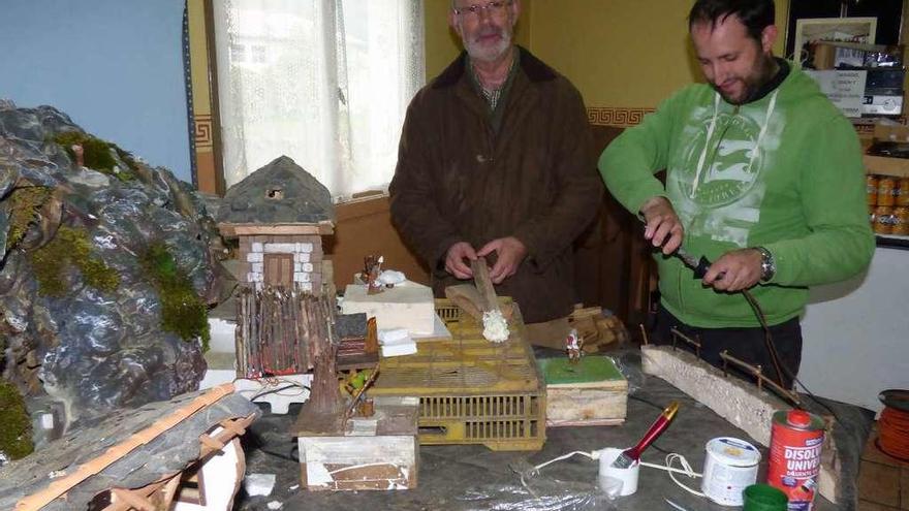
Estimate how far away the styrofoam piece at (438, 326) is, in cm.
229.7
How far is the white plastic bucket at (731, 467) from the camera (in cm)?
170.7
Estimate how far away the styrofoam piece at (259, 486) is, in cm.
181.3
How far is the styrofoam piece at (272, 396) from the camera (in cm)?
221.7
